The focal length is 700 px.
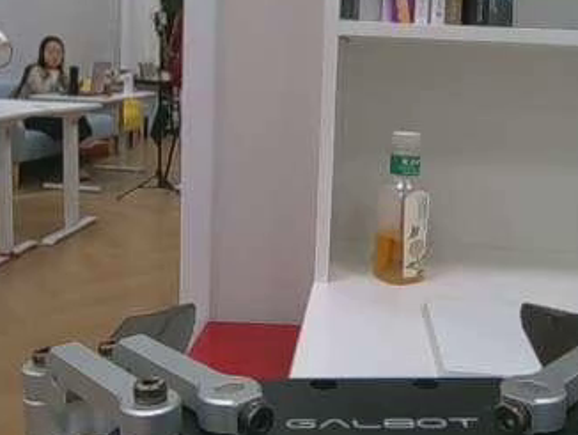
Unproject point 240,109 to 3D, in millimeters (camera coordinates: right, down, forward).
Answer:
(-81, -181, 1162)

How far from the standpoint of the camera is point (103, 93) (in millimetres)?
5361

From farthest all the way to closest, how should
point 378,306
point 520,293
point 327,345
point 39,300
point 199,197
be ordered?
point 39,300
point 199,197
point 520,293
point 378,306
point 327,345

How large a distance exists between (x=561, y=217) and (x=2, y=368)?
6.457 ft

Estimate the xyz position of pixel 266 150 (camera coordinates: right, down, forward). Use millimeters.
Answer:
(-36, -114, 1172)

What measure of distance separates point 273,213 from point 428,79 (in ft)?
1.122

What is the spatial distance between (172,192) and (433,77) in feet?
12.217

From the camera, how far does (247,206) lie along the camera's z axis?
1199mm

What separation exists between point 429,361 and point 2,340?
228.9 centimetres

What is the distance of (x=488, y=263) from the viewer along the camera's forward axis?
105.7 cm

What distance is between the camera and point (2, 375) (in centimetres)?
236.3

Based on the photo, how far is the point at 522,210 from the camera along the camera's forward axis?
113.2cm

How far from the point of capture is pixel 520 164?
3.658ft

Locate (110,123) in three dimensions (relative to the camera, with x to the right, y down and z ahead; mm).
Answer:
(-1507, -803, 5967)

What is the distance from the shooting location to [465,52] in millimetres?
1084

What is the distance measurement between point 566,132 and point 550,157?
0.047m

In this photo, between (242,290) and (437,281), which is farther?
(242,290)

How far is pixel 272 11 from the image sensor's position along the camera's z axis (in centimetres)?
112.0

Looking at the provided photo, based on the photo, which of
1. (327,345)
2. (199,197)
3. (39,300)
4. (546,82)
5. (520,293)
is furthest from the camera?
(39,300)

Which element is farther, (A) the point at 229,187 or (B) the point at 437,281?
(A) the point at 229,187

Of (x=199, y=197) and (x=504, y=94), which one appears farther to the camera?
(x=199, y=197)

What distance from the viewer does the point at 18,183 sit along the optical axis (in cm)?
539.2

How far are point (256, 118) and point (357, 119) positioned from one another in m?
0.169
